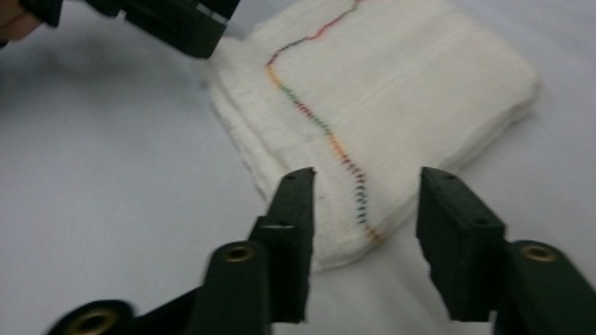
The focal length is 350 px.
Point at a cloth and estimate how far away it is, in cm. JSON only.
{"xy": [369, 88], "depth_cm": 16.5}
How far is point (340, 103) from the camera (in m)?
0.166
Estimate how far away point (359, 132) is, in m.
0.156
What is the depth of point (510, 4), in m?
0.208
